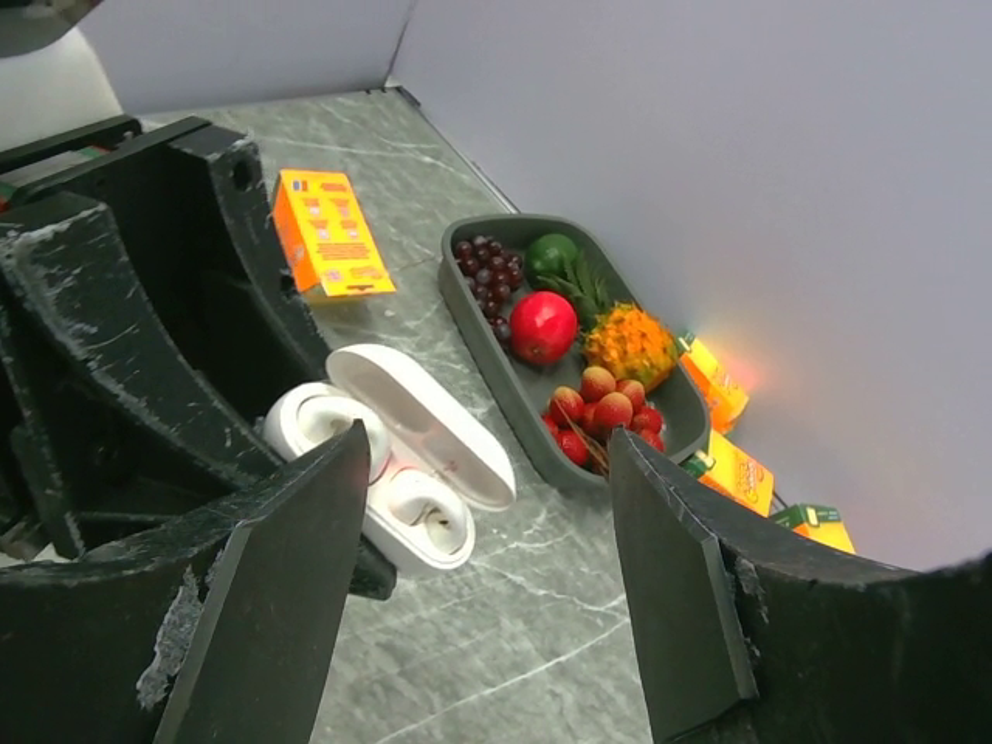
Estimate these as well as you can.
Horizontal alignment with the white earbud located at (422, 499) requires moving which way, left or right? It's left for the white earbud located at (422, 499).
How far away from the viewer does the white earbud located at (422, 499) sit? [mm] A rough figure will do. It's 163 millimeters away.
